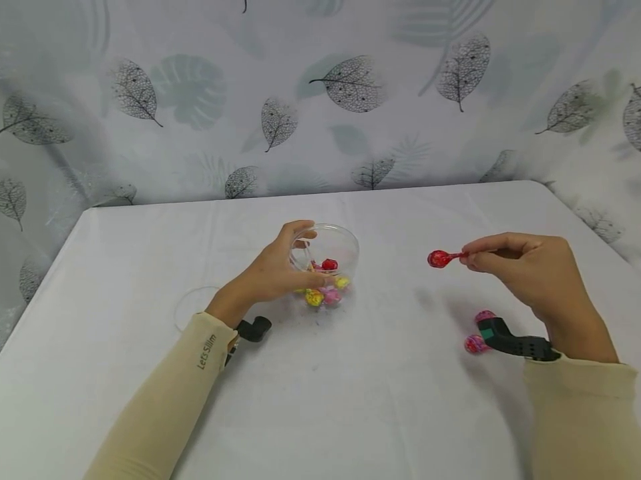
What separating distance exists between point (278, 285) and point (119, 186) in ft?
1.617

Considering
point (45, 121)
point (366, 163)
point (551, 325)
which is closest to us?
point (551, 325)

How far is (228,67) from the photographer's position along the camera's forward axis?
0.527m

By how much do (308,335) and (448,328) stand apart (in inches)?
7.99

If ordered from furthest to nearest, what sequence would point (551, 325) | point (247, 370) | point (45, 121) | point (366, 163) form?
point (366, 163), point (45, 121), point (247, 370), point (551, 325)

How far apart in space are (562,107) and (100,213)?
3.161 feet

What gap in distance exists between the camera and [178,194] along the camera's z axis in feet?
2.262

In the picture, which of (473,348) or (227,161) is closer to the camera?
(473,348)

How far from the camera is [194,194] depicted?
70.1 cm

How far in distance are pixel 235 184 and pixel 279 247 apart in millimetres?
346

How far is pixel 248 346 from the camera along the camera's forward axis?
448 millimetres

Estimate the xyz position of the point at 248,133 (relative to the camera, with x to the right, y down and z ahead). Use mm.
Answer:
(-146, -240, 624)

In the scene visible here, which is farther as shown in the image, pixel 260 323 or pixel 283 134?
pixel 283 134

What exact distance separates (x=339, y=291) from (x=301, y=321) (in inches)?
3.09

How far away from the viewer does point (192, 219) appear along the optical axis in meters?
0.640

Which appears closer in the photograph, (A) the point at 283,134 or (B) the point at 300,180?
(A) the point at 283,134

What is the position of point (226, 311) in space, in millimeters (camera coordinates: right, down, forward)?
(-113, 96, 368)

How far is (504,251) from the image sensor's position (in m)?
0.412

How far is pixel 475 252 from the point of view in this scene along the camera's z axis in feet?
1.381

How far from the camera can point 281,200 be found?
2.277ft

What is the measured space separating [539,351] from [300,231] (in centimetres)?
30.2

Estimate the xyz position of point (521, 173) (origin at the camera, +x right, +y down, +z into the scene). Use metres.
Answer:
(0.451, -0.168, 0.793)

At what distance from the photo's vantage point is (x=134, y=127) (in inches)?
22.48
